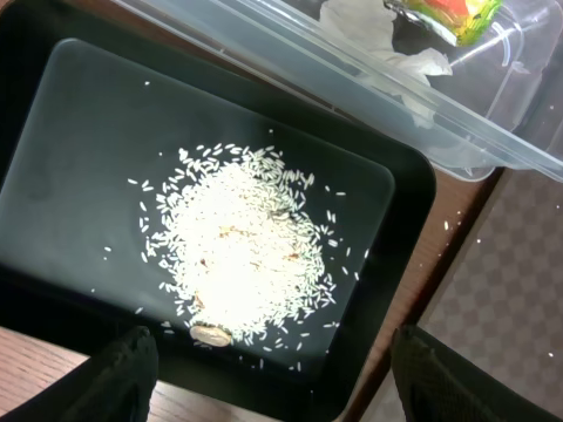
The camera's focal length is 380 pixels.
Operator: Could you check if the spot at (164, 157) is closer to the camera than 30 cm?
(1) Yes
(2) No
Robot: 1
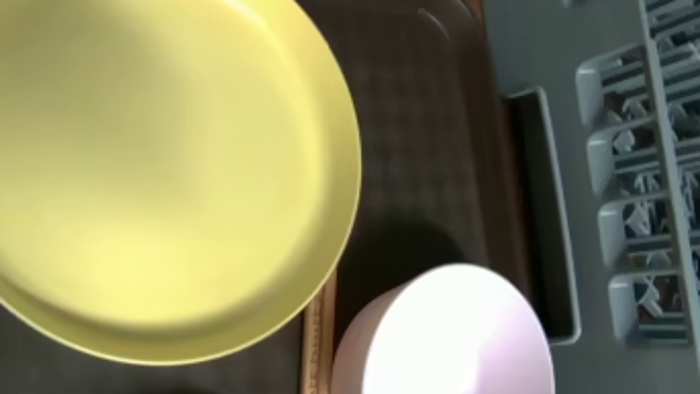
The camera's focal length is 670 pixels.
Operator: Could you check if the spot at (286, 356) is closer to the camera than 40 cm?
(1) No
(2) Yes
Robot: 2
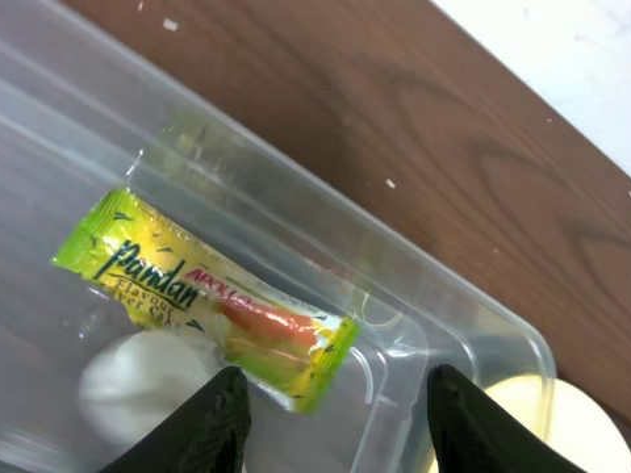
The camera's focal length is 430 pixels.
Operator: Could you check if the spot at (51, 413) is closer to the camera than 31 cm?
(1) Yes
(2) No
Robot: 1
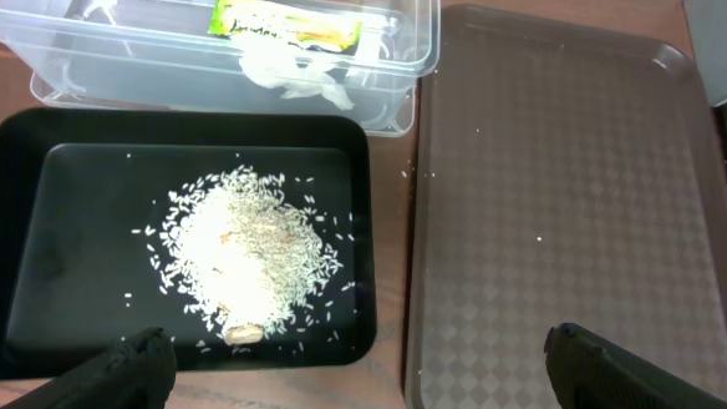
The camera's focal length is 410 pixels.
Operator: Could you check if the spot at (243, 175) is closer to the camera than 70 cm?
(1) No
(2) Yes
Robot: 2
